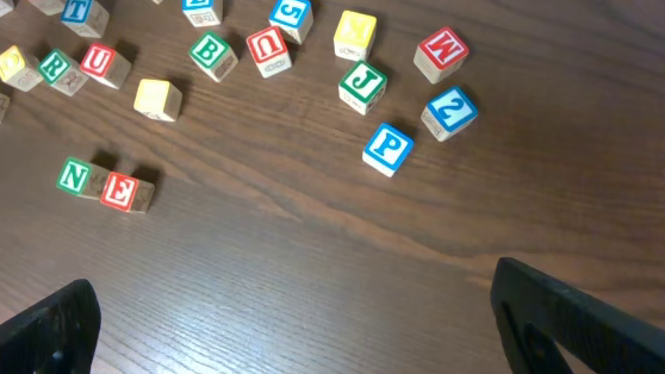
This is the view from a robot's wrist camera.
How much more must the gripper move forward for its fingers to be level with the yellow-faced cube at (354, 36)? 277 millimetres.
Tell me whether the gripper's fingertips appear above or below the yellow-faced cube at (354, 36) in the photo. Below.
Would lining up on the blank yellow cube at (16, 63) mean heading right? No.
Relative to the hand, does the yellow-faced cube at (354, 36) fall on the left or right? Right.
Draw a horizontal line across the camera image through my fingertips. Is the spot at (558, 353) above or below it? Below.
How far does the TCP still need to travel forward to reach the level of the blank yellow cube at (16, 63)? 324 millimetres.
